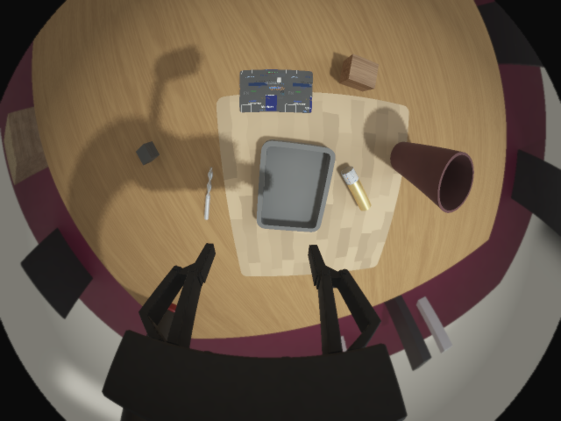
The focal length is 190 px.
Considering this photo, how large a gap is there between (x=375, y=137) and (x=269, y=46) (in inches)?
6.99

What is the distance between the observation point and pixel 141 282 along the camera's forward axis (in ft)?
1.14

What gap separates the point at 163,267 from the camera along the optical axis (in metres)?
0.32

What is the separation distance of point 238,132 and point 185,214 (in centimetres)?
14.8

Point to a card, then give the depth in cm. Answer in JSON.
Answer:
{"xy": [275, 90], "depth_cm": 18.7}

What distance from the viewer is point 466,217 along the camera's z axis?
0.920 ft

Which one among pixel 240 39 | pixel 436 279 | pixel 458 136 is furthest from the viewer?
pixel 436 279

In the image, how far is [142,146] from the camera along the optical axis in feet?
0.62

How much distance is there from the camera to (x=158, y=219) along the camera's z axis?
26.5 centimetres

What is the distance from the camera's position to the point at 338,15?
0.441 feet

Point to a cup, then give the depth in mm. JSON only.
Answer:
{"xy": [430, 172], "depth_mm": 140}

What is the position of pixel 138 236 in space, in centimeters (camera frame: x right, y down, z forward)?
(-26.8, 4.9, 28.1)

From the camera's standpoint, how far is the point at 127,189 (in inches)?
9.35

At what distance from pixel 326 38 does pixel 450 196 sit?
0.24m

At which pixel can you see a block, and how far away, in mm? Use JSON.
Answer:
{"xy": [147, 153], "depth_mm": 194}

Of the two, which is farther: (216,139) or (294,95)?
(216,139)

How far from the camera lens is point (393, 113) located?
196mm

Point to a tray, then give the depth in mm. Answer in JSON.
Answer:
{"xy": [294, 185], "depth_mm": 241}

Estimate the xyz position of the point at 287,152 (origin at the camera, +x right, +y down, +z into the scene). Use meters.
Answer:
(0.008, -0.071, 0.220)

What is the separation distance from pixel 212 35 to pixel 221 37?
1.3 cm

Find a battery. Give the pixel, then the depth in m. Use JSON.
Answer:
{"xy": [356, 188], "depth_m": 0.227}

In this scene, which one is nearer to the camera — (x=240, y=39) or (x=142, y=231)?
(x=240, y=39)
